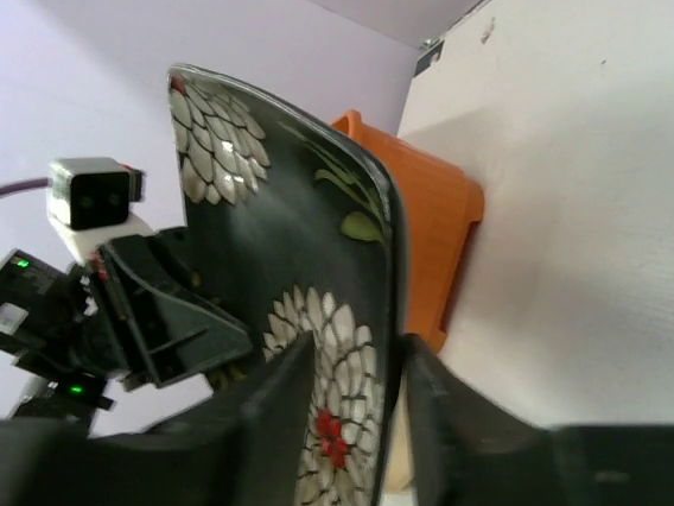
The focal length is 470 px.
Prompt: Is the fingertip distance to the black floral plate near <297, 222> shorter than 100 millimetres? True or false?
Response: true

